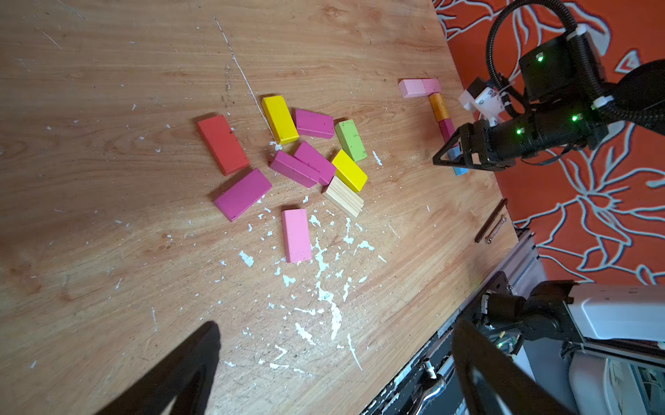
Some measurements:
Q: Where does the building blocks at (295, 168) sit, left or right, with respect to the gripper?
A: Left
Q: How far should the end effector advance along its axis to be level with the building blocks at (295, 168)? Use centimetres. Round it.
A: 21 centimetres
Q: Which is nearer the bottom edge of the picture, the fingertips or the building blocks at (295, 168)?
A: The fingertips
